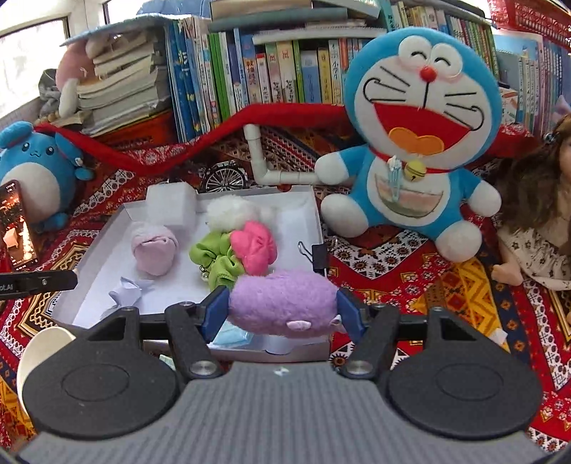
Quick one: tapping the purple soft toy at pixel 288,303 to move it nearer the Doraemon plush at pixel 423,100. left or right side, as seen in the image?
left

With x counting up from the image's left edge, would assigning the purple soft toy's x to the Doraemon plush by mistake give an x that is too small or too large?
too small

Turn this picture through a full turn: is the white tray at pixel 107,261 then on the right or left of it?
left

